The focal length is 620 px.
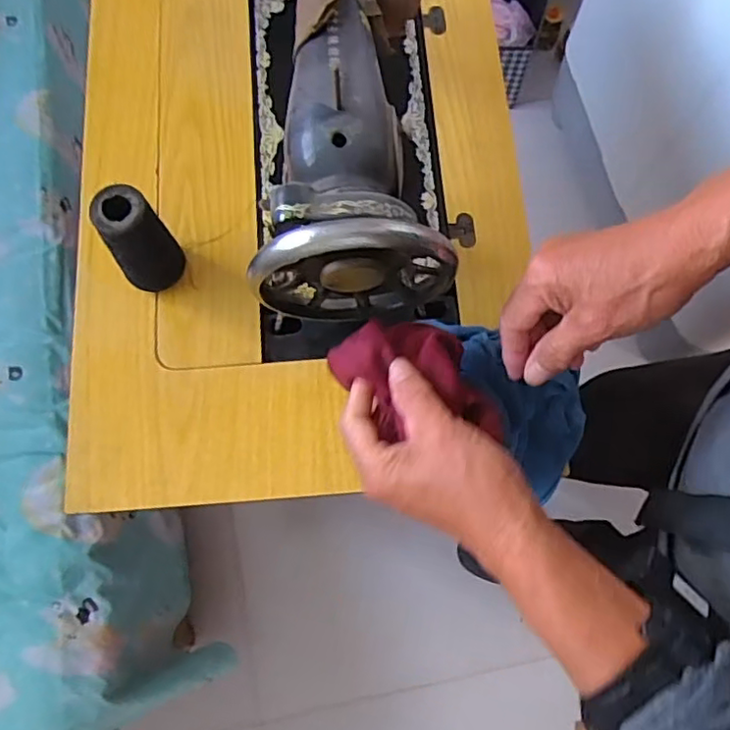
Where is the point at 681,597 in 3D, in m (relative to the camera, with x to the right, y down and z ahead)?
(0.182, 0.133, 0.357)

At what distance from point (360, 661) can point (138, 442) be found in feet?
2.76

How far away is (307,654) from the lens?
3.890 feet

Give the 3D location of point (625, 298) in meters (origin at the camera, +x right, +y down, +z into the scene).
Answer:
(0.151, -0.038, 0.361)

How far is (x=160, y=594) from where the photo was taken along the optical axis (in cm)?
95.4

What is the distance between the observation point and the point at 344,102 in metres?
0.41

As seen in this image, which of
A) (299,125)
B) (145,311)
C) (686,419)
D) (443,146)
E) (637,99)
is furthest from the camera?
(637,99)

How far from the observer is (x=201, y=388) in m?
0.54

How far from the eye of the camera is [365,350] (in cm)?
42.0

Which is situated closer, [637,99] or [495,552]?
[495,552]

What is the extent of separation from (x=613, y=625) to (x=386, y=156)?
31.7 centimetres

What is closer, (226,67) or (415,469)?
(415,469)

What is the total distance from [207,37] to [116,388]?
0.38 m

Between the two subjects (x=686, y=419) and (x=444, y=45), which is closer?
(x=444, y=45)

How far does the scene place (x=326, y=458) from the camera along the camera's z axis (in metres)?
0.53

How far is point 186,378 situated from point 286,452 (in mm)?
110

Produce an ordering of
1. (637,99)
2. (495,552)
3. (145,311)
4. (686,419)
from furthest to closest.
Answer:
(637,99), (686,419), (145,311), (495,552)

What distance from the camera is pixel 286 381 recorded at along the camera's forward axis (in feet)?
1.79

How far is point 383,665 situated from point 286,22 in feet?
3.53

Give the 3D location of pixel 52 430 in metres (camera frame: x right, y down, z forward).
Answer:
(-0.415, 0.087, 0.827)

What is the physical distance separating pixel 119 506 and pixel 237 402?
5.08 inches

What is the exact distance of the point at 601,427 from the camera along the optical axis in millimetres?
751

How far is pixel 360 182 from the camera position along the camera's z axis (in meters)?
0.41
